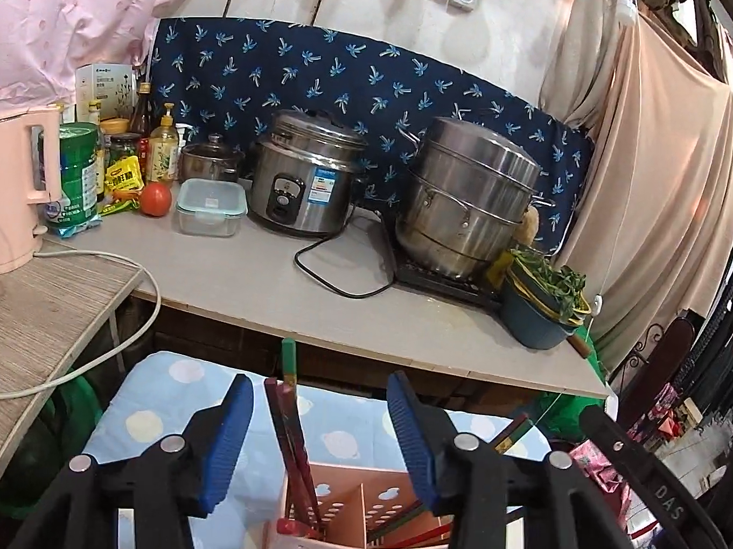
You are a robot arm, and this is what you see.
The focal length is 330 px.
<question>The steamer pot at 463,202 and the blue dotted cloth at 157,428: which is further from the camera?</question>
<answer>The steamer pot.</answer>
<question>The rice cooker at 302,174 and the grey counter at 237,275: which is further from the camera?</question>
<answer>The rice cooker.</answer>
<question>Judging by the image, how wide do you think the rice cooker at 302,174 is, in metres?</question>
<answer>~0.220 metres.</answer>
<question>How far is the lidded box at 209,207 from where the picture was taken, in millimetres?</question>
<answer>~607 millimetres.</answer>
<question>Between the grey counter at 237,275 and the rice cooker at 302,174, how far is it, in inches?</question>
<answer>~10.0 inches.</answer>
